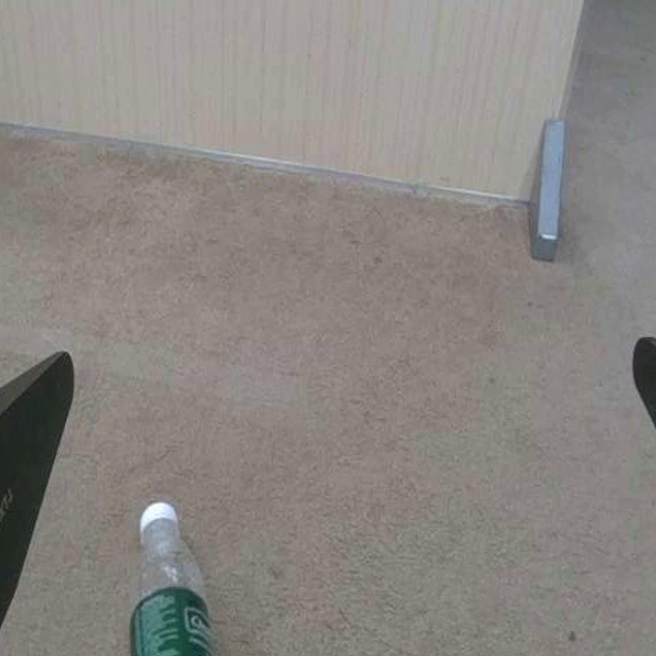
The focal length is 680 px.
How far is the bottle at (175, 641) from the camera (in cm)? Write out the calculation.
Real size: about 5.7 cm
Opposite edges: (130, 643), (210, 640)
Size in the image = sqrt((210 - 130)^2 + (643 - 640)^2) = 80 px
Depth = focal length * real size / size in the image = 680 * 5.7 / 80 = 48.5 cm
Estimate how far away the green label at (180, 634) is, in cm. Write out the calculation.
Real size: about 5.6 cm
Opposite edges: (131, 640), (210, 631)
Size in the image = sqrt((210 - 131)^2 + (640 - 631)^2) = 80 px
Depth = focal length * real size / size in the image = 680 * 5.6 / 80 = 47.6 cm
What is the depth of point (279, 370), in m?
0.78
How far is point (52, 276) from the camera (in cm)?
84.7
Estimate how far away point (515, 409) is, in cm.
76.8
